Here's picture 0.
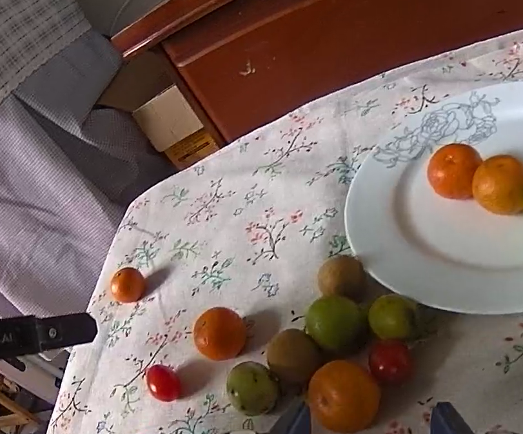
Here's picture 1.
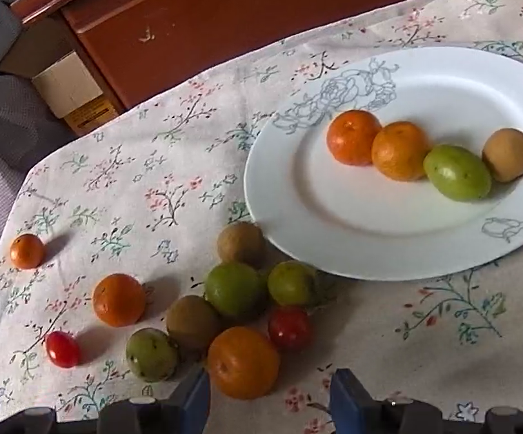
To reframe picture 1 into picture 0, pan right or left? left
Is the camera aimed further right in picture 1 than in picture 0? yes
